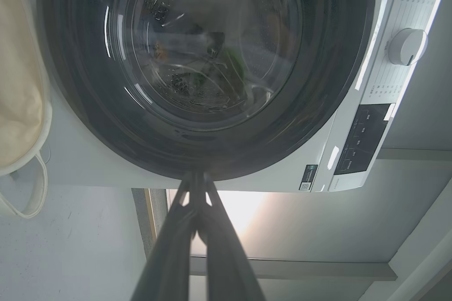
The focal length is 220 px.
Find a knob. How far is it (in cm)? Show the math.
Location: (407, 47)
Edges: (399, 64), (412, 28)
Span in pixels = sqrt((412 - 399)^2 + (64 - 28)^2) = 38 px
Real span: about 5.2 cm
Distance from the camera = focal length * real span / span in pixels = 220 * 5.2 / 38 = 30.1 cm
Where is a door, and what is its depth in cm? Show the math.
Location: (318, 88)
Edges: (61, 90), (347, 90)
Span in pixels = 347 - 61 = 286 px
Real span: about 47.1 cm
Distance from the camera = focal length * real span / span in pixels = 220 * 47.1 / 286 = 36.2 cm
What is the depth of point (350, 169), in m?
0.440
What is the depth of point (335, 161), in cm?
43.5
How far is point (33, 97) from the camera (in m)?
0.366
